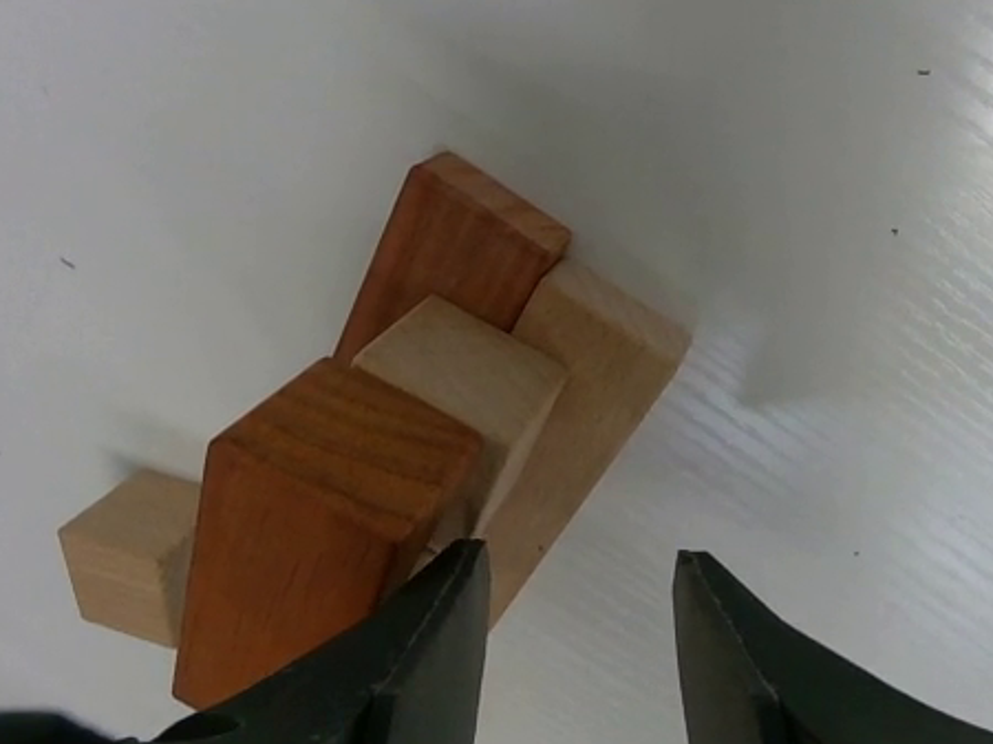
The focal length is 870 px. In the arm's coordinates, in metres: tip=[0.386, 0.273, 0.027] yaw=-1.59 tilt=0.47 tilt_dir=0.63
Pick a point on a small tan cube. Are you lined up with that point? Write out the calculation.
Small tan cube: pixel (129, 544)
Going straight down, the gripper lands at: (632, 453)
Error right in the picture ≈ -0.117 m
Error up in the picture ≈ -0.031 m
Picture right, in the arm's axes = (cos(yaw), sin(yaw)) = (cos(-1.59), sin(-1.59)) = (-0.019, -1.000)
Picture up, in the arm's axes = (-sin(yaw), cos(yaw)) = (1.000, -0.019)
Move = error right × picture right + error up × picture up = -0.117 × (-0.019, -1.000) + (-0.031) × (1.000, -0.019) = (-0.029, 0.118) m
Goal = tip + move = (0.386, 0.273) + (-0.029, 0.118) = (0.357, 0.391) m
Distance to move = √((-0.029)² + 0.118²) = 0.122 m
Lined up (within 0.02 m)? 0.122 ≥ 0.02, so no
